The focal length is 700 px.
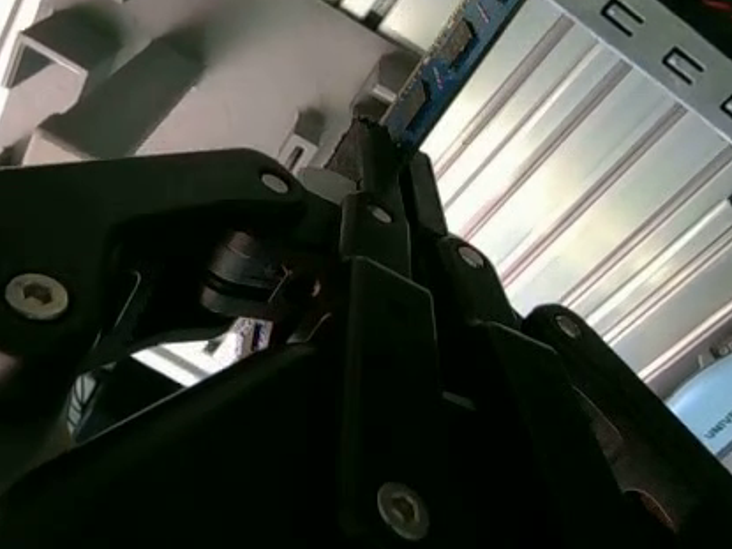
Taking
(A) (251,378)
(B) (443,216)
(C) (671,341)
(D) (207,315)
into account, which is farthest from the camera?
(C) (671,341)

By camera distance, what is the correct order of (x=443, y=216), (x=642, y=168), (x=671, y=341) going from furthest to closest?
(x=671, y=341) → (x=642, y=168) → (x=443, y=216)

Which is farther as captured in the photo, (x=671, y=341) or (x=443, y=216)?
(x=671, y=341)

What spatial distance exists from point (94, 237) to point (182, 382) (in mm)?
434

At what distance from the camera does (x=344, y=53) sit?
35.5cm

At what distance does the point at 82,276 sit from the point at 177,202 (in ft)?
0.074

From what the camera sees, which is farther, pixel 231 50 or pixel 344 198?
pixel 231 50

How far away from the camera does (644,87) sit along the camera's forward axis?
0.360 meters

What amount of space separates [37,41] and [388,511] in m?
0.327

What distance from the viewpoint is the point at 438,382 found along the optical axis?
8.9 centimetres

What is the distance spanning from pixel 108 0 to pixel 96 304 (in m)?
0.320

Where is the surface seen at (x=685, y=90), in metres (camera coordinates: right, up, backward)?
(0.087, 0.050, -0.190)

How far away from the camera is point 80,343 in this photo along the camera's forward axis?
0.073m

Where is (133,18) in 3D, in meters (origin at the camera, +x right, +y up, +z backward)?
(-0.121, 0.133, -0.349)

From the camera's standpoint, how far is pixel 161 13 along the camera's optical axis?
347 millimetres

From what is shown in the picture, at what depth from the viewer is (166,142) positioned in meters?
0.388

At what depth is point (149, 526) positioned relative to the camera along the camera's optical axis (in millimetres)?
62

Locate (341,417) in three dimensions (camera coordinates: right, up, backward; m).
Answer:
(-0.003, -0.015, -0.076)

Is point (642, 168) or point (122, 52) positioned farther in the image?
point (642, 168)

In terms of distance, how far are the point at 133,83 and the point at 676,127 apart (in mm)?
278

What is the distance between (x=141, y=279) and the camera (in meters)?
0.102

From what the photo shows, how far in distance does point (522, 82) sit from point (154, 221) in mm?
305

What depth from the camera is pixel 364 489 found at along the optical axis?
0.226 feet
